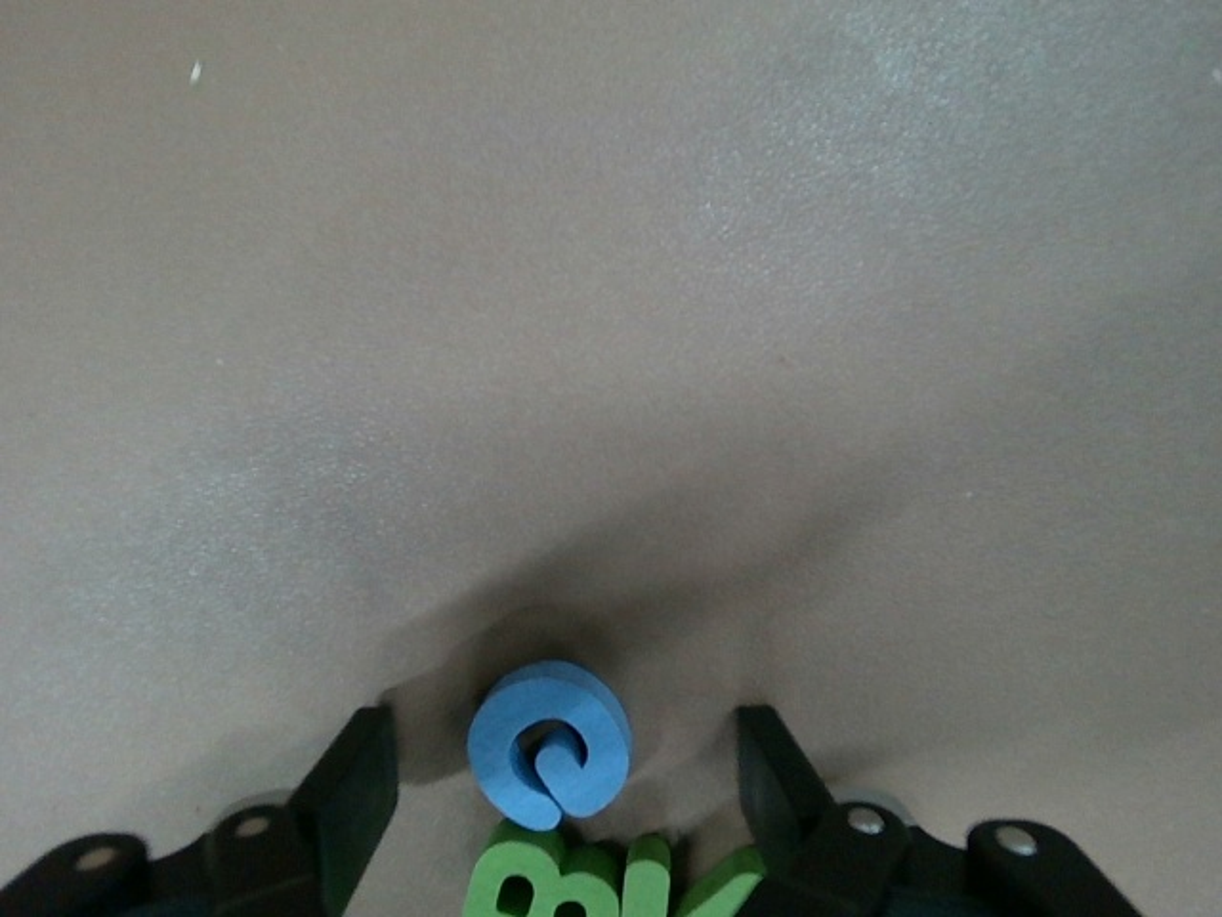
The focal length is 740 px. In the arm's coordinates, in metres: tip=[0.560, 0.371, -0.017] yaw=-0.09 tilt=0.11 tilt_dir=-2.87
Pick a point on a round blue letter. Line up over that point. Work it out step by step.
Round blue letter: pixel (550, 740)
Where the gripper would land: (566, 730)
Offset right in the picture: about -0.001 m
Offset up in the picture: about 0.006 m
Picture right, in the arm's axes = (cos(yaw), sin(yaw)) = (cos(-0.09), sin(-0.09)) = (0.996, -0.090)
Picture up, in the arm's axes = (-sin(yaw), cos(yaw)) = (0.090, 0.996)
Move = offset right * picture right + offset up * picture up = -0.001 * (0.996, -0.090) + 0.006 * (0.090, 0.996) = (0.000, 0.006) m
New position = tip + move = (0.560, 0.371) + (0.000, 0.006) = (0.560, 0.377) m
Distance to move = sqrt(0.000^2 + 0.006^2) = 0.006 m
Lined up before the move (within 0.02 m)? 0.006 < 0.02, so yes
